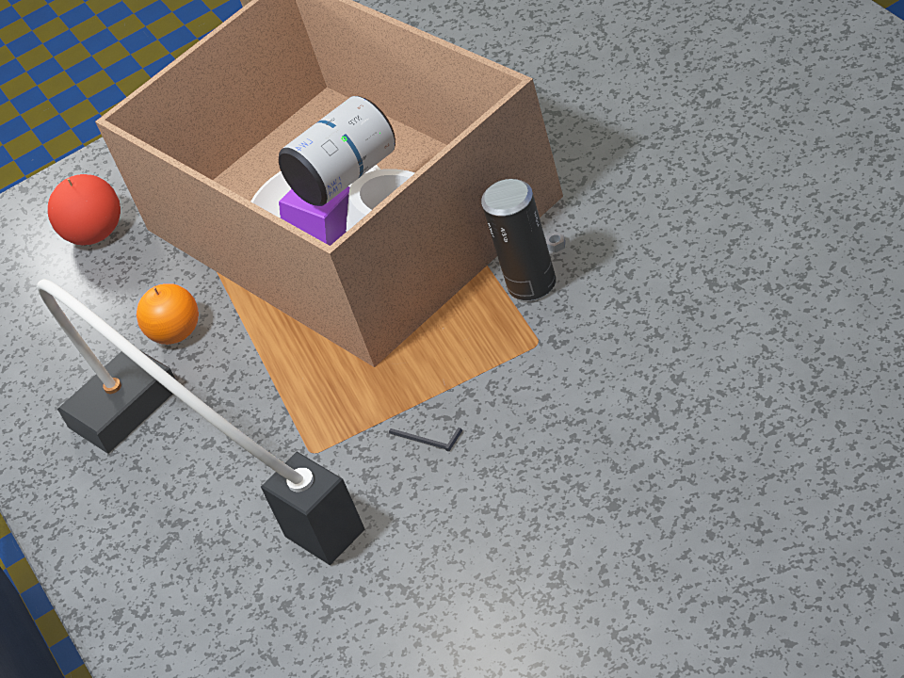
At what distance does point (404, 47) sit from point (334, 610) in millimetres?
675

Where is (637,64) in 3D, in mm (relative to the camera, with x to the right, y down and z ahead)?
(219, -323, 2202)

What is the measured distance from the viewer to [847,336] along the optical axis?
184.1cm

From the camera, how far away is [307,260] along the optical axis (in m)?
1.899

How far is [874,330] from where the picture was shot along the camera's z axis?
183.9 cm

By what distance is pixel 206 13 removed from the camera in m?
3.622

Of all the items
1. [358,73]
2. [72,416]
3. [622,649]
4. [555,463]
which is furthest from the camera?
[358,73]

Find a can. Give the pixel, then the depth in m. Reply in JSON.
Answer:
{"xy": [336, 151], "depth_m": 1.958}

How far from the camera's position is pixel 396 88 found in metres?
2.176

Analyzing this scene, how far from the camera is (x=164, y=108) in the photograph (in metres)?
2.138

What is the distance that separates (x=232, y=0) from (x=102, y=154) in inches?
54.09

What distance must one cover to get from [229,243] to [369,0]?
0.527 metres

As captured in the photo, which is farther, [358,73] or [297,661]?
[358,73]

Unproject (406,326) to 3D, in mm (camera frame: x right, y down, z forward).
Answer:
(-48, -13, 1974)

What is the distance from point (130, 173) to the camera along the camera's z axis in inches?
83.31

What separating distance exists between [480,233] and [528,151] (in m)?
0.102

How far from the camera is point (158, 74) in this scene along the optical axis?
211.8 cm

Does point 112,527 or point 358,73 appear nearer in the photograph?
point 112,527

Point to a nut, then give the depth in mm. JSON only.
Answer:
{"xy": [557, 239], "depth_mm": 2027}
